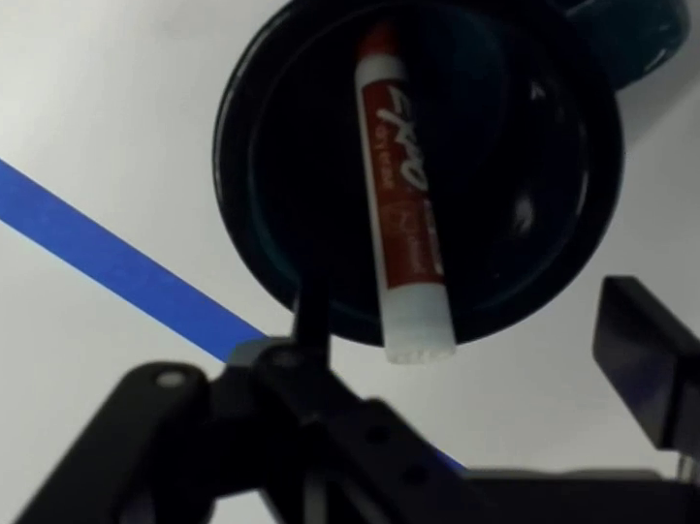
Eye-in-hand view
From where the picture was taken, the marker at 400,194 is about 19.5 centimetres away.
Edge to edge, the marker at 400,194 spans 1.7 centimetres.
